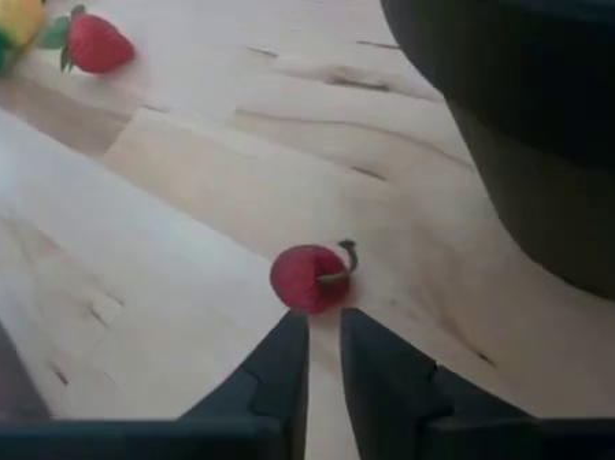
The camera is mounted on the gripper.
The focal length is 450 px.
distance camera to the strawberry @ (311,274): 13 centimetres
